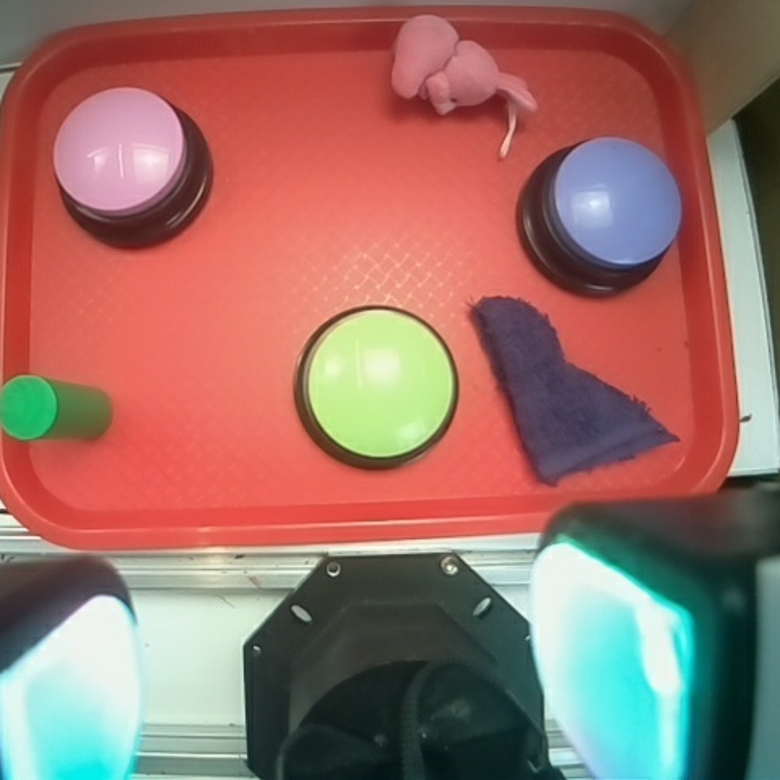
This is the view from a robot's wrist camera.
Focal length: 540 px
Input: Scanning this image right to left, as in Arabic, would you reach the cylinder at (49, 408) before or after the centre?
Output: after
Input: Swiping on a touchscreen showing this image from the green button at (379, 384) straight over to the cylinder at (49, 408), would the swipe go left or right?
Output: left
